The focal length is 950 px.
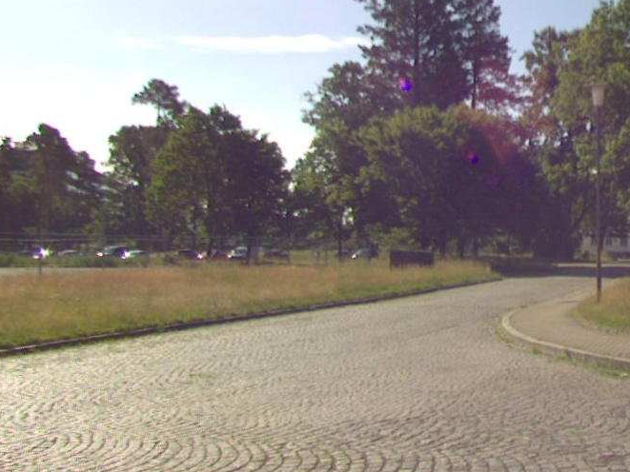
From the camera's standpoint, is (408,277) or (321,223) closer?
(408,277)

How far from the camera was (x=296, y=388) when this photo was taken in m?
11.6

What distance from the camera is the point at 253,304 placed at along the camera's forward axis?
86.1 ft

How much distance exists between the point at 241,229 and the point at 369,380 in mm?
58536

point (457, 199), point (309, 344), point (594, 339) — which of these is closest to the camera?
point (594, 339)

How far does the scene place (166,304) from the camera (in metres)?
25.9

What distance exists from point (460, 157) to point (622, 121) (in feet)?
35.0

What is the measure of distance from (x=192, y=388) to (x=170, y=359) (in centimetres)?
367

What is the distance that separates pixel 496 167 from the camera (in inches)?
2458

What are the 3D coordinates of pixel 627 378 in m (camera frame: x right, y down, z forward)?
(4.20, 1.90, 12.39)

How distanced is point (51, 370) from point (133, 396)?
12.8 ft

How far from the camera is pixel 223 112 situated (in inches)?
2901

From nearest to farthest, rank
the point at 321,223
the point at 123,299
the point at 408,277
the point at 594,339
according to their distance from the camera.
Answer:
the point at 594,339
the point at 123,299
the point at 408,277
the point at 321,223

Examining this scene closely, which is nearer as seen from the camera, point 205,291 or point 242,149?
point 205,291

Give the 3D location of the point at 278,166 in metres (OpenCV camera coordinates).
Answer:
(-2.35, -4.88, 70.27)

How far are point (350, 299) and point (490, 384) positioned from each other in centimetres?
2042

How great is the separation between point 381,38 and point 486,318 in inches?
2233

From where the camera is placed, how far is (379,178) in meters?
62.8

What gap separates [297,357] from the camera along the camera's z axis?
51.0 feet

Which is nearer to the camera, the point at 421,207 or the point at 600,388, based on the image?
the point at 600,388

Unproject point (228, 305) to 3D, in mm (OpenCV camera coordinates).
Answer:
(-2126, 1763, 25976)

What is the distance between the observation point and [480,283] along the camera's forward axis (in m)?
47.7

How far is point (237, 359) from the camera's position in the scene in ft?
50.7
